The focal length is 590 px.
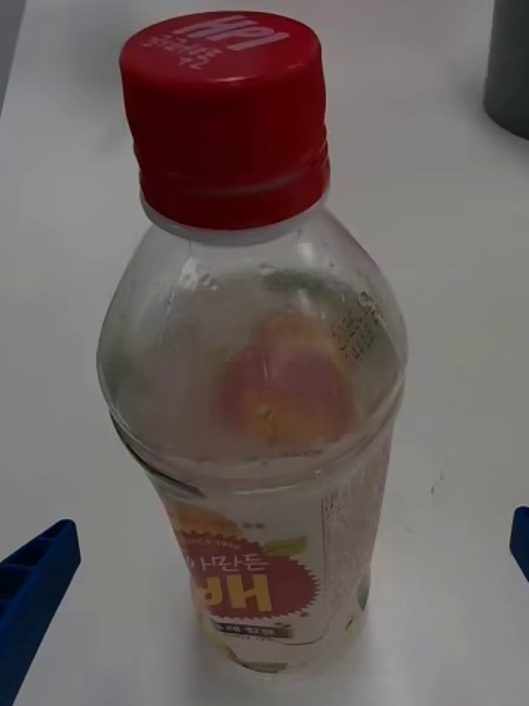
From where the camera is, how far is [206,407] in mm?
104

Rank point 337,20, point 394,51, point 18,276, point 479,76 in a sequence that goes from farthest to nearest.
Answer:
point 337,20
point 394,51
point 479,76
point 18,276

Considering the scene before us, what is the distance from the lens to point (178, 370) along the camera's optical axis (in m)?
0.103

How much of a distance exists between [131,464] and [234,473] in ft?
0.596

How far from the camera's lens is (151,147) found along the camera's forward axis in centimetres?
8.5

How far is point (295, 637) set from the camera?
0.177 meters

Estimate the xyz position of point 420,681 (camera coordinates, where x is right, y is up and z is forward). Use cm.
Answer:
(5.8, -12.2, 20.9)

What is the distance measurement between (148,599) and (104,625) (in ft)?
0.062

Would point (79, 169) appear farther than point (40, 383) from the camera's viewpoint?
Yes

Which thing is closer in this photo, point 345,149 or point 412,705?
point 412,705

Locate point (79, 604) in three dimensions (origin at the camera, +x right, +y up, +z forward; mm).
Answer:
(-74, -100, 232)

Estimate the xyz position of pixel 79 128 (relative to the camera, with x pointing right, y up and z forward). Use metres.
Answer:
(-0.164, 0.199, 0.525)

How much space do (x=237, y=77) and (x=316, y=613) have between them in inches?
5.68

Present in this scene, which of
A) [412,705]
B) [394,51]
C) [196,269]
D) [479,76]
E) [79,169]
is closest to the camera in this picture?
[196,269]

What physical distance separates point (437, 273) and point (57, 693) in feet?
0.989

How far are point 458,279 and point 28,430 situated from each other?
0.868 ft

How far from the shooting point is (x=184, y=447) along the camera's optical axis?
0.108 m

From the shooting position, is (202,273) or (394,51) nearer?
(202,273)

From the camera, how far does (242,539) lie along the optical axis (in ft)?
0.418

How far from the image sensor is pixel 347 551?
5.87 inches

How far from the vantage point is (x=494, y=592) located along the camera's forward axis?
0.230 m

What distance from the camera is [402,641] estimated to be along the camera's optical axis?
21.9 centimetres

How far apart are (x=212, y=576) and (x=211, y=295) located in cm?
8.3
